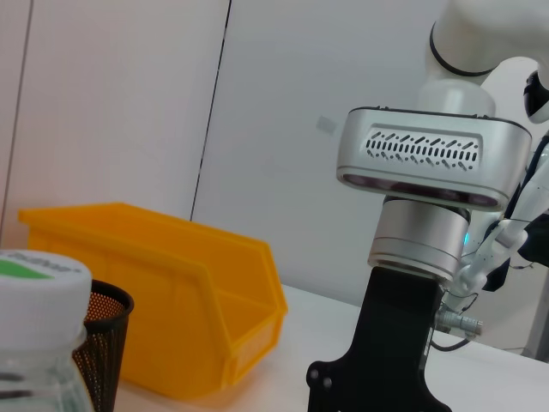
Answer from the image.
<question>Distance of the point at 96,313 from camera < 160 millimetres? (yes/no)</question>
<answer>no</answer>
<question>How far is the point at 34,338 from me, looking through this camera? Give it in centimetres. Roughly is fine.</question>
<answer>13</answer>
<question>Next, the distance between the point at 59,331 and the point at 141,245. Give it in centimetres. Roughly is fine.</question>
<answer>28</answer>
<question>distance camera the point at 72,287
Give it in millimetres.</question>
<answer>136</answer>
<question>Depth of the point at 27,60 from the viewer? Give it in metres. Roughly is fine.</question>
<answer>0.50</answer>
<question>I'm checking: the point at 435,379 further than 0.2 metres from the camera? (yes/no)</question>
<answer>yes</answer>
